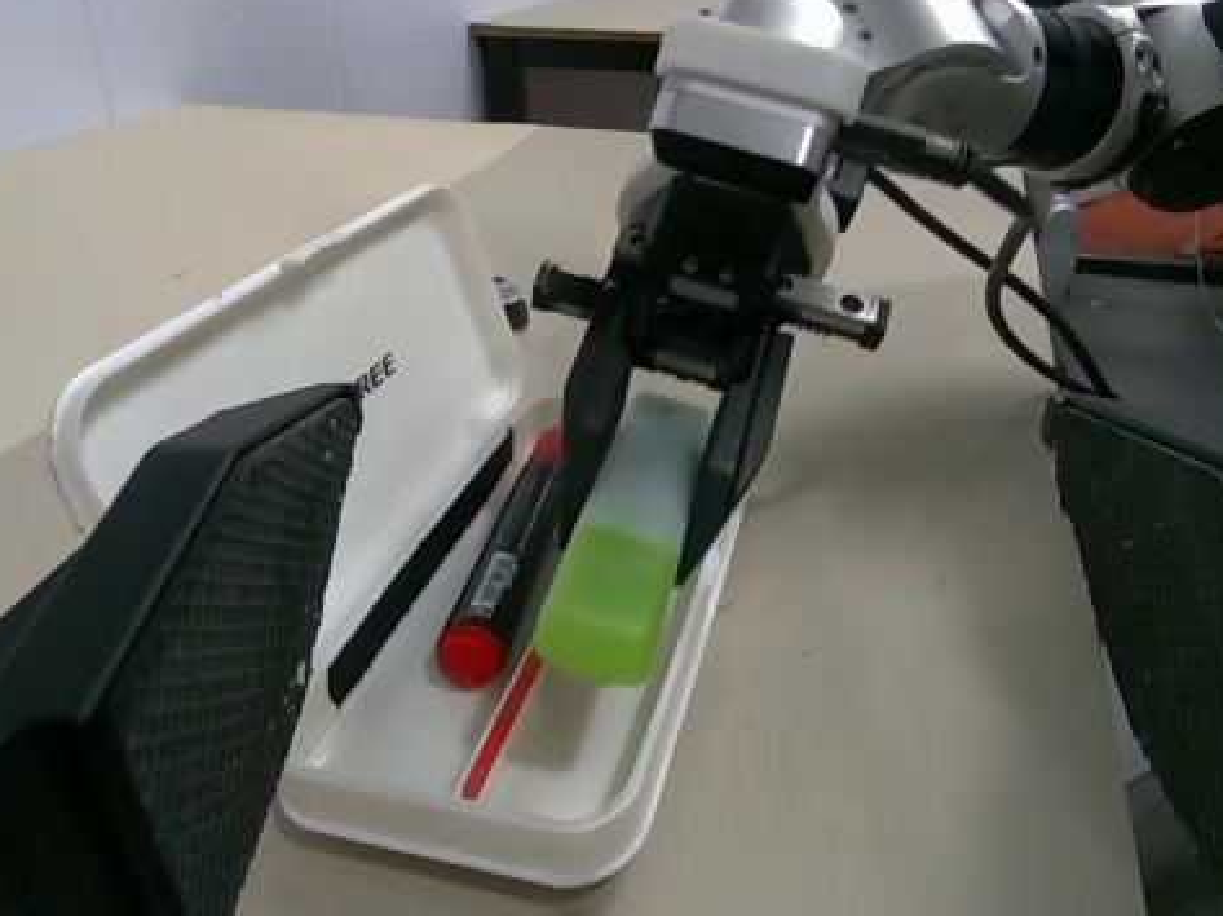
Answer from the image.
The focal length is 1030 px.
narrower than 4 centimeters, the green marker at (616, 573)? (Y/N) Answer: Y
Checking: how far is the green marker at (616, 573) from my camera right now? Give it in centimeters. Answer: 24.6 centimeters
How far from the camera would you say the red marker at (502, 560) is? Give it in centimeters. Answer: 28.4 centimeters
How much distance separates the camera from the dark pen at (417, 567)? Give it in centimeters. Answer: 29.0 centimeters
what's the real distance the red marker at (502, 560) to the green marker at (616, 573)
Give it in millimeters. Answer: 50 millimeters
